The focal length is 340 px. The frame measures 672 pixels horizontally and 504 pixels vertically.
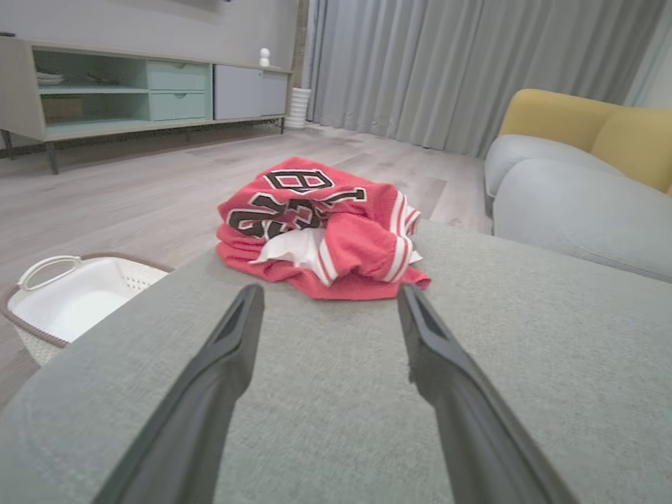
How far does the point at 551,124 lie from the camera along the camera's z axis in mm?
2449

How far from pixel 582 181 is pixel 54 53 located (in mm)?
2111

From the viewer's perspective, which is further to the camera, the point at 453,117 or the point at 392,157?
the point at 453,117

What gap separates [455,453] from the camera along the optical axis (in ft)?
0.222

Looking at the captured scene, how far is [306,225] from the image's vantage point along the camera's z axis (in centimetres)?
31.5

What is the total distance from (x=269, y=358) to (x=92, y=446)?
0.343ft

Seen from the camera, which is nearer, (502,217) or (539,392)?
(539,392)

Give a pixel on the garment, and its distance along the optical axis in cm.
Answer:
(321, 227), 31.2 cm

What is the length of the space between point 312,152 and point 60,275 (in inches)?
81.15

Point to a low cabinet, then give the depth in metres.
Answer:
(125, 92), 1.606 metres

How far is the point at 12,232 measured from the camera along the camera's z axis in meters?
0.984

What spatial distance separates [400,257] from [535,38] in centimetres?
368.5

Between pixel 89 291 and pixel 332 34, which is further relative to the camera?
pixel 332 34

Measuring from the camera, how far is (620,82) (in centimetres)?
290.8

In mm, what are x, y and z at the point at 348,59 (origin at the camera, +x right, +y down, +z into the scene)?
(131, -1969, 3585)

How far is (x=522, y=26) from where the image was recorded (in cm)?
300.5

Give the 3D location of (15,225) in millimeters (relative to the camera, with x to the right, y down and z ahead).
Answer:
(-1003, -86, 1024)

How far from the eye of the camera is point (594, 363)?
9.79 inches

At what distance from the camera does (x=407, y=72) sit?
3447 mm
